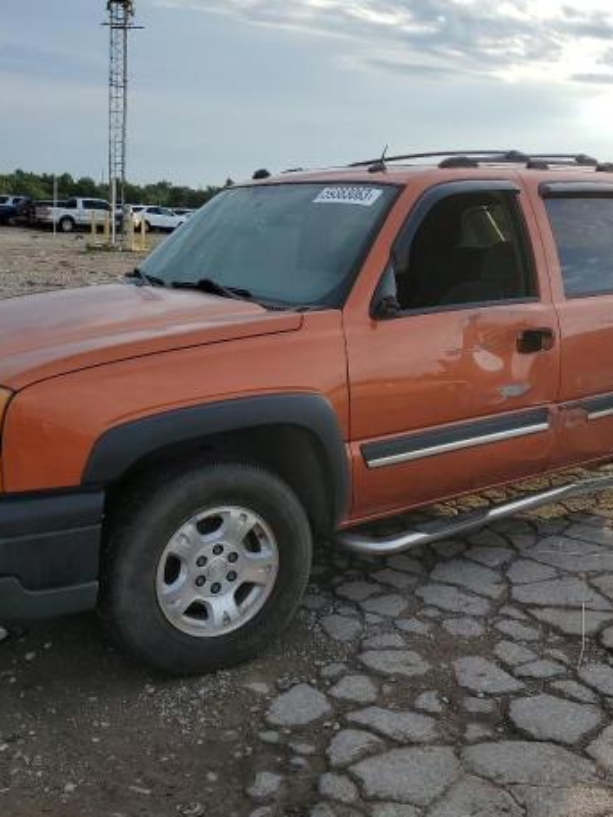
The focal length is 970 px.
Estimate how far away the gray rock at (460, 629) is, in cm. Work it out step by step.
Endpoints: (442, 627), (484, 627)
Real size: about 16.7 cm
Size in pixels = 484 - 442 = 42 px
Depth = focal length * real size / size in pixels = 970 * 16.7 / 42 = 385.7 cm
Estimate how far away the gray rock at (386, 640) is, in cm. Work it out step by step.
Endpoints: (362, 642), (404, 639)
Real size: about 15.9 cm
Size in pixels = sqrt((404 - 362)^2 + (642 - 639)^2) = 42 px
Depth = focal length * real size / size in pixels = 970 * 15.9 / 42 = 367.2 cm
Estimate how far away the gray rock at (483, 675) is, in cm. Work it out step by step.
Endpoints: (453, 662), (518, 689)
Real size: about 25.4 cm
Size in pixels = sqrt((518 - 453)^2 + (689 - 662)^2) = 70 px
Depth = focal length * real size / size in pixels = 970 * 25.4 / 70 = 352.0 cm
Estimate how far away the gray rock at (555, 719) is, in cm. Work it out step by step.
Endpoints: (509, 704), (596, 728)
Real size: about 29.9 cm
Size in pixels = sqrt((596 - 509)^2 + (728 - 704)^2) = 90 px
Depth = focal length * real size / size in pixels = 970 * 29.9 / 90 = 322.3 cm
